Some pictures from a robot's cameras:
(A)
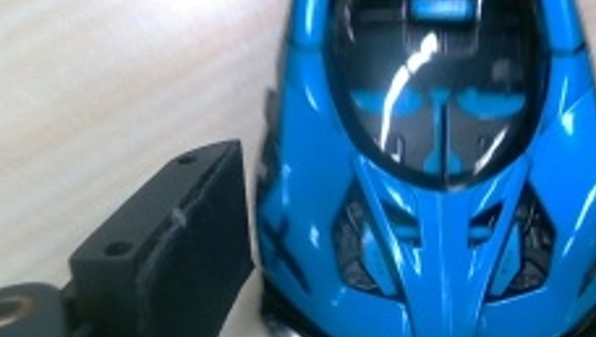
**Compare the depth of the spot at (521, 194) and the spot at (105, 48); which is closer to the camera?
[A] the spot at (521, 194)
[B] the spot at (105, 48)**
[A]

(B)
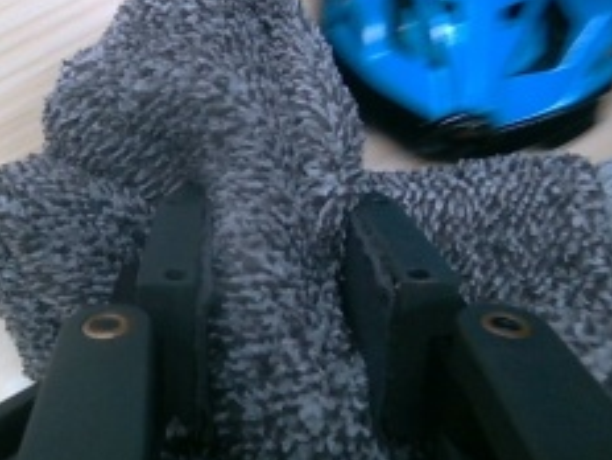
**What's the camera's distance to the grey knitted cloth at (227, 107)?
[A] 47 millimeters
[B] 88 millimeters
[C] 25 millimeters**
[B]

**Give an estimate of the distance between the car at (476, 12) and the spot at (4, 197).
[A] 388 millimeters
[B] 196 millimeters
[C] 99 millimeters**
[C]

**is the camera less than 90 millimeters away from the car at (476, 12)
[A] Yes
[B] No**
[B]

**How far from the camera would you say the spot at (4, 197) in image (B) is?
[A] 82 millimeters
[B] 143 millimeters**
[A]

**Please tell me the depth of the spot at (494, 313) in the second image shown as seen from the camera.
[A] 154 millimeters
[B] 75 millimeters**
[B]

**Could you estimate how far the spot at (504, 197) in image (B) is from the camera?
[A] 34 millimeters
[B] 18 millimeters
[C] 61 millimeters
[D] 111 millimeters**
[D]

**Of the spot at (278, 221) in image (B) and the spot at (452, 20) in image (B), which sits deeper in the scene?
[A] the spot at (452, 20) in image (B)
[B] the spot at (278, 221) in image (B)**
[A]

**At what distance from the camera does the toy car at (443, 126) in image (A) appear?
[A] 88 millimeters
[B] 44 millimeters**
[A]

